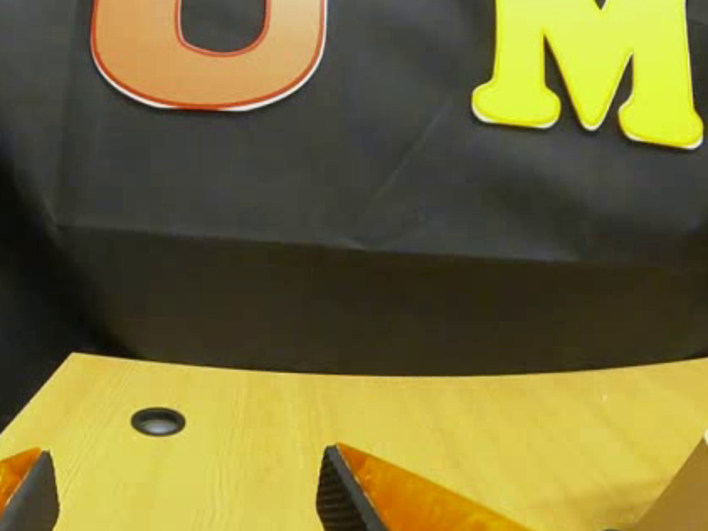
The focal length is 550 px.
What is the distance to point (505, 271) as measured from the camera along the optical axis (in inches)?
25.09

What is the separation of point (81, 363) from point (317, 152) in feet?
1.299

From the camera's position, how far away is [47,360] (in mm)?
593

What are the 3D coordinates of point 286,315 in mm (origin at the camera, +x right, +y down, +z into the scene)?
(-76, 66, 612)

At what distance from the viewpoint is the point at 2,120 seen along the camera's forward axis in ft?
1.578

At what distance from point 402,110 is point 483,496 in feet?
1.508

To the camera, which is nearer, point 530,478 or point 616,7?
point 530,478

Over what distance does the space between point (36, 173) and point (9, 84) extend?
12.6 cm

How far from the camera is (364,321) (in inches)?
24.80

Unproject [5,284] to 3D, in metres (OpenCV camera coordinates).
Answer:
(-0.416, 0.033, 0.544)

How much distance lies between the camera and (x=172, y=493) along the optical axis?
0.378 m

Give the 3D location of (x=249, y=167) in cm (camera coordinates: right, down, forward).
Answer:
(-11.1, -12.2, 56.3)

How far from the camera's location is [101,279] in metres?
0.561

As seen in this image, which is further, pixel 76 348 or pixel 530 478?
pixel 76 348

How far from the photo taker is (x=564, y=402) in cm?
63.1

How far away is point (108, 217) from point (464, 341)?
0.463 metres

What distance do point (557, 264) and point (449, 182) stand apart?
187 mm

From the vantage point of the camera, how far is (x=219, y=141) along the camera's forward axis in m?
0.552

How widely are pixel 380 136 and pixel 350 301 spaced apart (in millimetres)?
215

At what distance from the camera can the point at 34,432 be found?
15.99 inches
